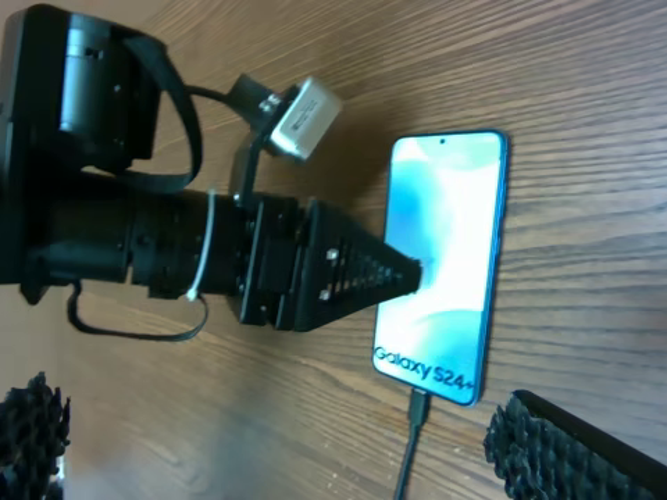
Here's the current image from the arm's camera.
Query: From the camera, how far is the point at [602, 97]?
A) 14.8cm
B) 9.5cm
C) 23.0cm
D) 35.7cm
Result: C
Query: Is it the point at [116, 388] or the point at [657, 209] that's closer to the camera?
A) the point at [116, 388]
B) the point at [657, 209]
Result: B
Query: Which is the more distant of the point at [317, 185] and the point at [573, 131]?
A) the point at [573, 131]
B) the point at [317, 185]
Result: B
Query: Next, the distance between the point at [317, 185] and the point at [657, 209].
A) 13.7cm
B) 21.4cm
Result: B
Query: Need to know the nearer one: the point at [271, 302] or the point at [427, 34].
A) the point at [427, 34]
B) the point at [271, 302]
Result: B
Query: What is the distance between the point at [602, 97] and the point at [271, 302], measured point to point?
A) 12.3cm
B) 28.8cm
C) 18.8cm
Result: C
